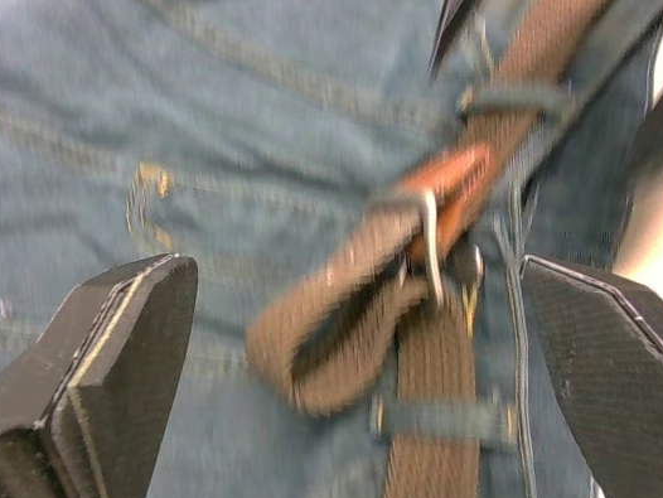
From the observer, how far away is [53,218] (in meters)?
0.237

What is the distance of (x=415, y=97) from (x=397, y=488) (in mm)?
187

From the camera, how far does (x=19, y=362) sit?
0.200ft

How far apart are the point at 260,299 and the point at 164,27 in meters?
0.161

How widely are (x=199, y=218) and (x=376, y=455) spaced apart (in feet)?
0.429

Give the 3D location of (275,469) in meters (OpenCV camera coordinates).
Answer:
(-0.022, 0.087, 0.194)

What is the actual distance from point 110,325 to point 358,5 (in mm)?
271

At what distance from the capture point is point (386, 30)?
280 mm

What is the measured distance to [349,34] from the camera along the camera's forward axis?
0.279 meters

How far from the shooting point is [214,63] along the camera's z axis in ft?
0.874

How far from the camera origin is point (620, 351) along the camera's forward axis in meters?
0.071

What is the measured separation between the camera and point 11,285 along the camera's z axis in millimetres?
227

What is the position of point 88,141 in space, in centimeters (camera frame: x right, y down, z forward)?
(-12.3, -5.4, 24.9)

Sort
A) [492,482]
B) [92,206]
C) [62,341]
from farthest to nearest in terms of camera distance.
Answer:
[92,206] > [492,482] > [62,341]

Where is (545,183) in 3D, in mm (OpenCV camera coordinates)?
(97, -30, 223)

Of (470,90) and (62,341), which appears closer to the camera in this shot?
(62,341)

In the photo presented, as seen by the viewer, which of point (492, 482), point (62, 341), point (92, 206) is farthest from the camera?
point (92, 206)

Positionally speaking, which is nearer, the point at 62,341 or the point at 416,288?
the point at 62,341

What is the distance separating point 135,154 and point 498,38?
7.72 inches

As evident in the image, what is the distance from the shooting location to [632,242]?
0.754ft

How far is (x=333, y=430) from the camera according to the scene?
19.7 cm

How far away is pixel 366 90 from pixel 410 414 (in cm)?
16.6

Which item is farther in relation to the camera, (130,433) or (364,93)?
(364,93)
